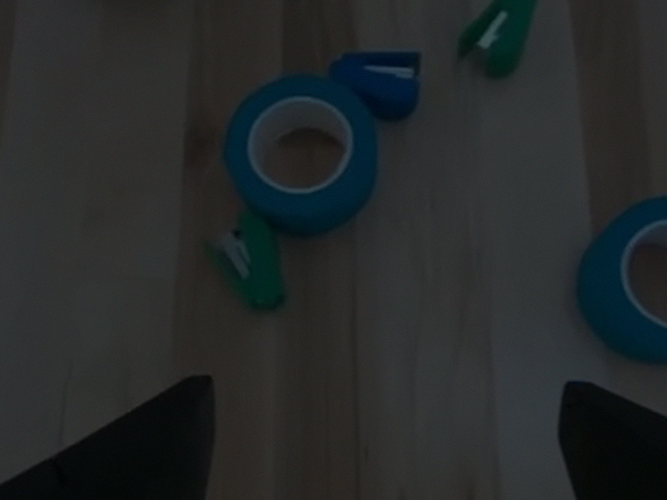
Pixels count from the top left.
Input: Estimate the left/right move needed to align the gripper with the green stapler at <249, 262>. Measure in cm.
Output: 4.2 centimetres left
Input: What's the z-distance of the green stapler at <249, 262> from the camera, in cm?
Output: 26.6 centimetres
